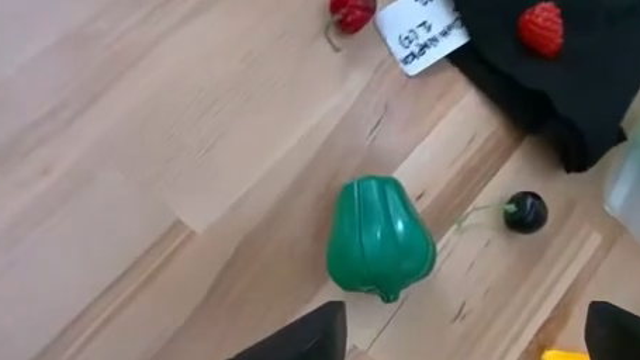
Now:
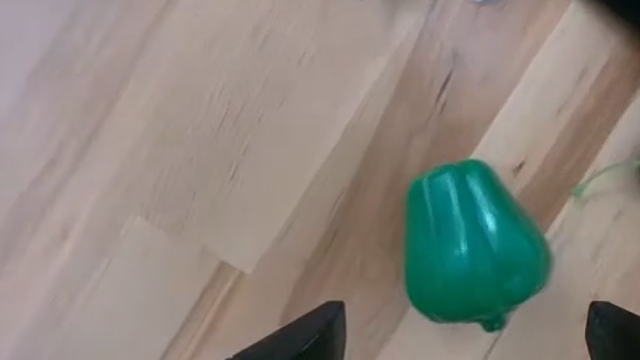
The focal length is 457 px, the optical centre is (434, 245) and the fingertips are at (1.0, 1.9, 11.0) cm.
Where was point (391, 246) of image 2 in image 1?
[317, 234]
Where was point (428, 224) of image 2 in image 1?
[353, 212]
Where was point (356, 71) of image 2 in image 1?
[315, 100]
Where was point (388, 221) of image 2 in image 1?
[319, 214]
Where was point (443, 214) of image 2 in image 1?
[367, 206]
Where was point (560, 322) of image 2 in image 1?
[438, 317]
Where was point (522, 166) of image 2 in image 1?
[422, 196]
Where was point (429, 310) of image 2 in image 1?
[342, 277]
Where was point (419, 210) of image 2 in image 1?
[348, 202]
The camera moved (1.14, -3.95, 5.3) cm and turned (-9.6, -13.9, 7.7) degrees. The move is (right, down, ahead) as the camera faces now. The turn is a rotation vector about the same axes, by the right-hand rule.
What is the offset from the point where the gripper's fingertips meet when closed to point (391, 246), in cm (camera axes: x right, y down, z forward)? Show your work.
In image 1: (317, 234)
Lens distortion: small
With the camera's turn undone = (317, 234) rotated by (9.6, 13.9, -7.7) degrees = (424, 166)
Disparity in y = 166 − 246 = -80 px
Pixels from centre = 166 − 245 = -79 px
Depth = (focal length × move down − pixels from centre × move ahead) ÷ disparity = (457 × (-3.95) − (-79) × 5.3) ÷ (-80) = (-1805.15 − (-418.7)) ÷ (-80) = -1386.45 ÷ (-80) = 17.3 cm
Right of the camera = (x − centre x) × depth ÷ focal length = (391 − 434) × 17.3 ÷ 457 = -1.6 cm
Down from the camera = (y − centre y) × depth ÷ focal length = (246 − 245) × 17.3 ÷ 457 = 0.0 cm
Offset = (right, down, depth) − fingertips = (-1.6, 0.0, 17.3) − (1.0, 1.9, 11.0) = (-2.6, -1.9, 6.3) cm
If I closed now, would that point be between the fingertips? no
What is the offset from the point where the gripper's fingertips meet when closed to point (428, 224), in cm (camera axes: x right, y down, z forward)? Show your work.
In image 1: (353, 212)
Lens distortion: small
With the camera's turn undone = (353, 212) rotated by (9.6, 13.9, -7.7) degrees = (455, 138)
Disparity in y = 138 − 224 = -86 px
Pixels from centre = 138 − 245 = -107 px
Depth = (focal length × move down − pixels from centre × move ahead) ÷ disparity = (457 × (-3.95) − (-107) × 5.3) ÷ (-86) = (-1805.15 − (-567.1)) ÷ (-86) = -1238.05 ÷ (-86) = 14.4 cm
Right of the camera = (x − centre x) × depth ÷ focal length = (428 − 434) × 14.4 ÷ 457 = -0.2 cm
Down from the camera = (y − centre y) × depth ÷ focal length = (224 − 245) × 14.4 ÷ 457 = -0.7 cm
Offset = (right, down, depth) − fingertips = (-0.2, -0.7, 14.4) − (1.0, 1.9, 11.0) = (-1.2, -2.6, 3.4) cm
If I closed now, would that point be between the fingertips? no
